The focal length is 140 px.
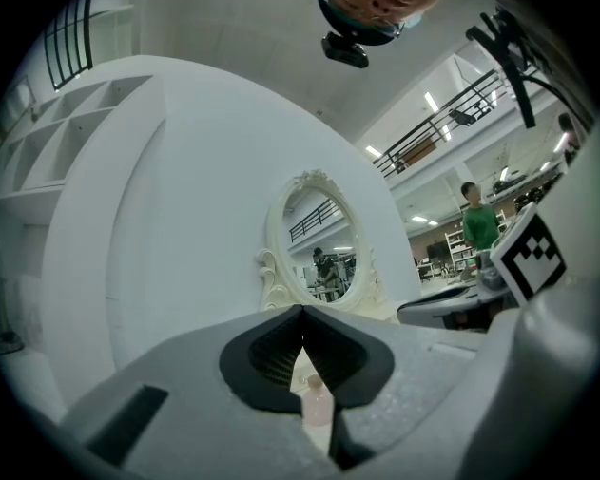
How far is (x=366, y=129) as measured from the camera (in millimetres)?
3552

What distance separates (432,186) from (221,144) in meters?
3.61

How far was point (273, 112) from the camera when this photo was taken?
841 mm

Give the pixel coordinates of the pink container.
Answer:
(318, 404)

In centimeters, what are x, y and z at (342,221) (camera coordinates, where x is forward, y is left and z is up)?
(79.4, -24.4, 10.3)

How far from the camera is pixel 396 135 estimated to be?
345.5 cm

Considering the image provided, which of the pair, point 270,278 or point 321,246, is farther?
point 321,246

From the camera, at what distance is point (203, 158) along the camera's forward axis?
1.658ft

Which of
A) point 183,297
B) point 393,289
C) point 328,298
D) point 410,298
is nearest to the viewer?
point 183,297

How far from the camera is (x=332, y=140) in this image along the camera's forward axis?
109.1 centimetres

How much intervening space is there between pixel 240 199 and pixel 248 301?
1.276ft

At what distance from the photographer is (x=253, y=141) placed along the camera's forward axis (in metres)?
0.66

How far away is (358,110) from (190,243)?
17.482 ft

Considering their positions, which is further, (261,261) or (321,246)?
(321,246)

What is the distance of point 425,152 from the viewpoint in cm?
207.8

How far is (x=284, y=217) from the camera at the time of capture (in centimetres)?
61.1

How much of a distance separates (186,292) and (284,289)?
318 mm

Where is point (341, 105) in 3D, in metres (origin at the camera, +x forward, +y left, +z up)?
(3.333, -1.290, 4.182)
